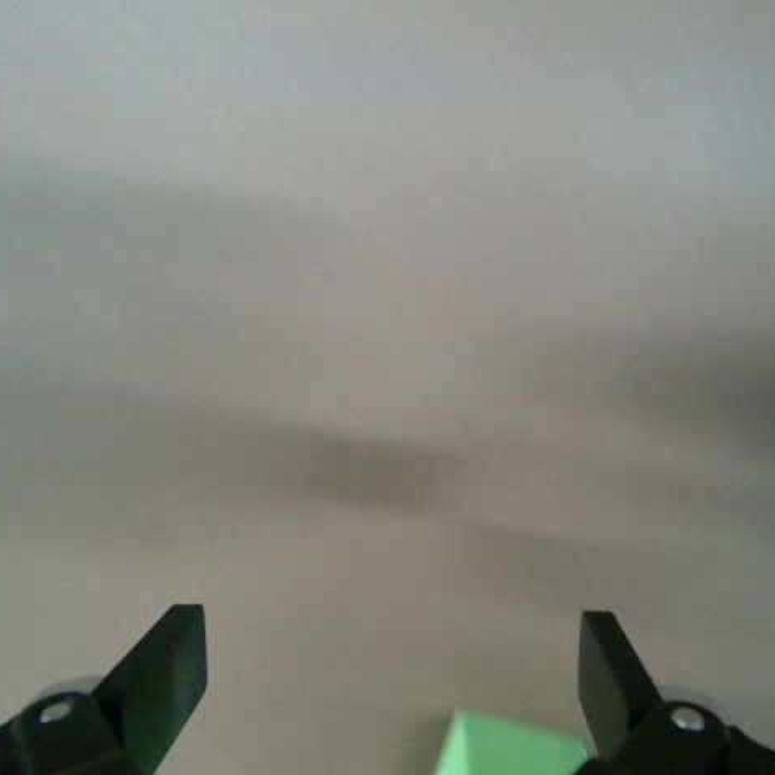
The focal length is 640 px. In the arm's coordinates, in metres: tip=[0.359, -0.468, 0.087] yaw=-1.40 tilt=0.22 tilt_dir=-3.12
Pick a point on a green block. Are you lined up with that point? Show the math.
Green block: at (488, 751)
Spot straight below the gripper: (415, 483)
Offset right in the image: about 0.030 m
Offset up in the image: about -0.115 m
Image right, in the arm's axes = (cos(yaw), sin(yaw)) = (cos(-1.40), sin(-1.40)) = (0.170, -0.985)
Image up, in the arm's axes = (-sin(yaw), cos(yaw)) = (0.985, 0.170)
Move = offset right * image right + offset up * image up = 0.030 * (0.170, -0.985) + (-0.115) * (0.985, 0.170) = (-0.108, -0.049) m
Target = tip + move = (0.359, -0.468) + (-0.108, -0.049) = (0.251, -0.517) m
Length of the move = sqrt((-0.108)^2 + (-0.049)^2) = 0.119 m
Lined up (within 0.02 m)? 0.119 >= 0.02, so no
